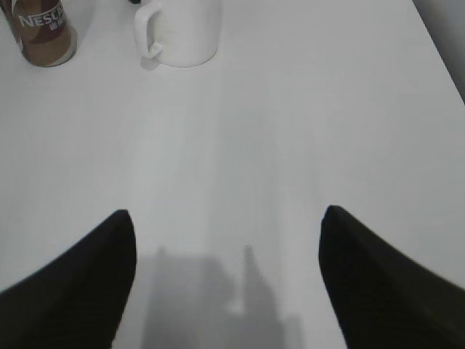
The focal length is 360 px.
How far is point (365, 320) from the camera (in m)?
0.088
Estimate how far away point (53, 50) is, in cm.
37.1
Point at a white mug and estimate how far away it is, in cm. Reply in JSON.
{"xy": [183, 27], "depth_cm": 36.5}
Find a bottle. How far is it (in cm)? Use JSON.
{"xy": [46, 38], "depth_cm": 35.7}
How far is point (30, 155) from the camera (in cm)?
32.4
